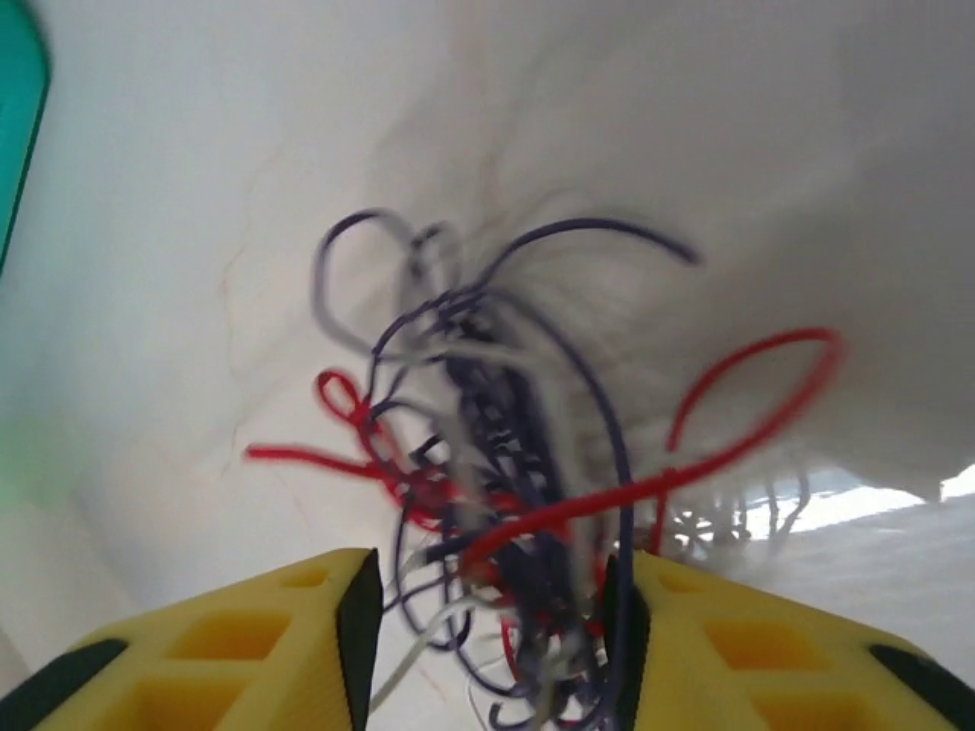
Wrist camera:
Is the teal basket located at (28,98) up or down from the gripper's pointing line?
To aim directly at the teal basket located at (28,98), the end effector must shift, in its own frame, up.

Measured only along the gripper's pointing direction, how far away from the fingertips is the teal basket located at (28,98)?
The teal basket located at (28,98) is 13.8 cm ahead.

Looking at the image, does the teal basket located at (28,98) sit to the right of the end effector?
No.

